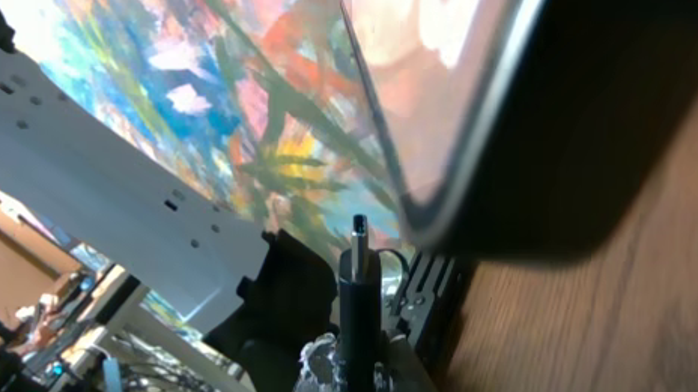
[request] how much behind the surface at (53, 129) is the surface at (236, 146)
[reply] 1.048m
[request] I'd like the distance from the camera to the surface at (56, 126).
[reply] 0.265m
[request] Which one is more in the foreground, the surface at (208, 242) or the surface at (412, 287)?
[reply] the surface at (208, 242)
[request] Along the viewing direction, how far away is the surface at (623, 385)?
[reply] 0.274m
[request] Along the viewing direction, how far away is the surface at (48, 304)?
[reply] 2.125m
